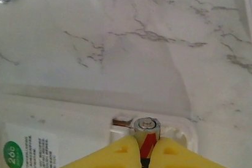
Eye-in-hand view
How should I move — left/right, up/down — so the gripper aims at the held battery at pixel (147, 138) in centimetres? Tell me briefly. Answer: Slide 0.1 centimetres to the right and 1.1 centimetres up.
